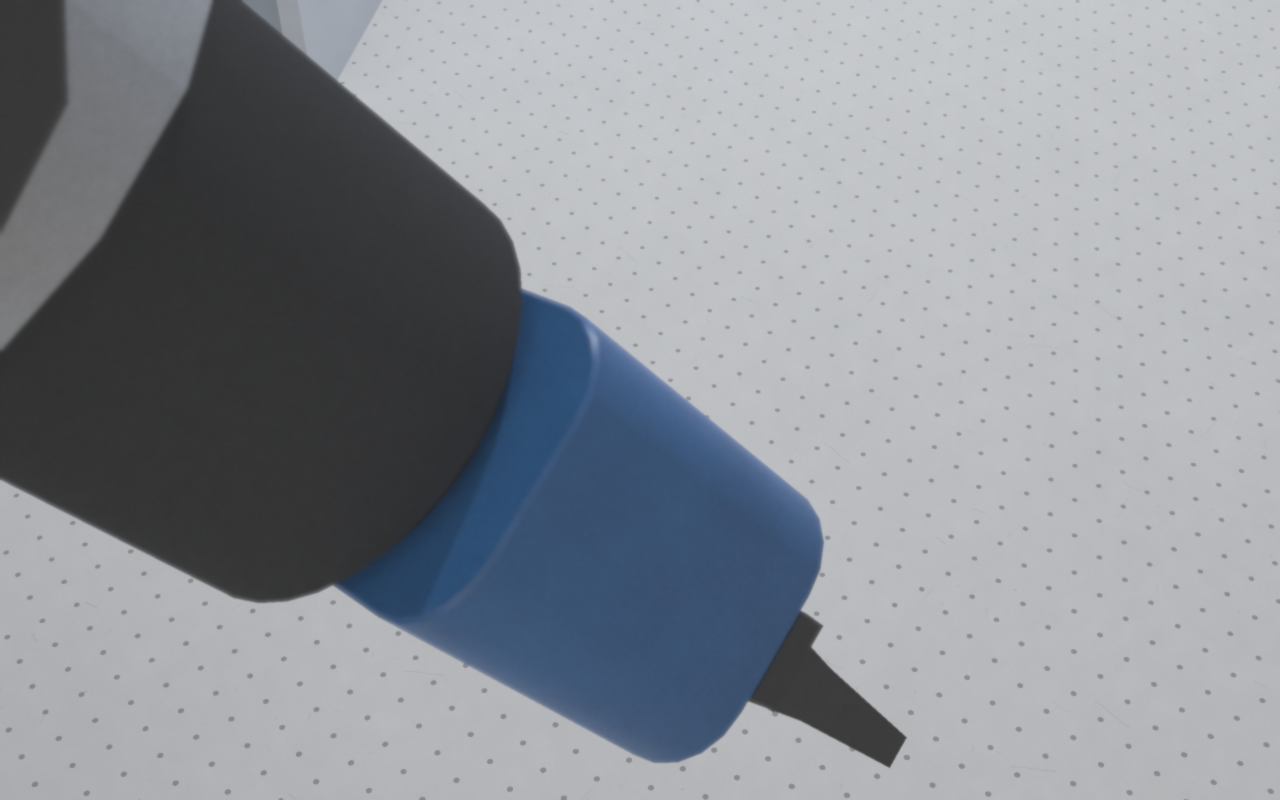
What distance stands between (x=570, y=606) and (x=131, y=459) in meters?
0.06

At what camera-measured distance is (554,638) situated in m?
0.22

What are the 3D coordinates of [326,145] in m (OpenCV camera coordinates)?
(-0.037, -0.030, 0.197)

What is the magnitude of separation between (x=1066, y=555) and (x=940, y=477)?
61 millimetres

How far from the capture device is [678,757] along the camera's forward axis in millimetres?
247

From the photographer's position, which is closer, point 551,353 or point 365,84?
point 551,353

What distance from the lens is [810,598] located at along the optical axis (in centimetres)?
64.0

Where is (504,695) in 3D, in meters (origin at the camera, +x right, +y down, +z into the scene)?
(-0.050, 0.108, 0.608)

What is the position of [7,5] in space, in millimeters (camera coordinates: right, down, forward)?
(-52, -32, 136)

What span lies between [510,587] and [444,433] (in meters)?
0.02

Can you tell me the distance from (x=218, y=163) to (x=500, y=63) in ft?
2.42

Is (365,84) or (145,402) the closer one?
(145,402)

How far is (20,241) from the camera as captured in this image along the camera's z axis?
0.16m

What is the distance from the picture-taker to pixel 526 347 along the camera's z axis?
0.730 feet

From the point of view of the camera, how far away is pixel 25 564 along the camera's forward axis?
653 mm

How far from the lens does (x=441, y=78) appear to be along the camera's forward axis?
2.926 ft

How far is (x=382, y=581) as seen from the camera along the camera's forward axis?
217mm

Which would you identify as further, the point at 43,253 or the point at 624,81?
the point at 624,81

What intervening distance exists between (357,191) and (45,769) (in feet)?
1.48

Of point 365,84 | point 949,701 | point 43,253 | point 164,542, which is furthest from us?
point 365,84

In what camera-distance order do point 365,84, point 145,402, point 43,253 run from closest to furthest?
point 43,253 < point 145,402 < point 365,84

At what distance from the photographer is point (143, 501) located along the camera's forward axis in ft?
0.66

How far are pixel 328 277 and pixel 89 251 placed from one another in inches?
1.16
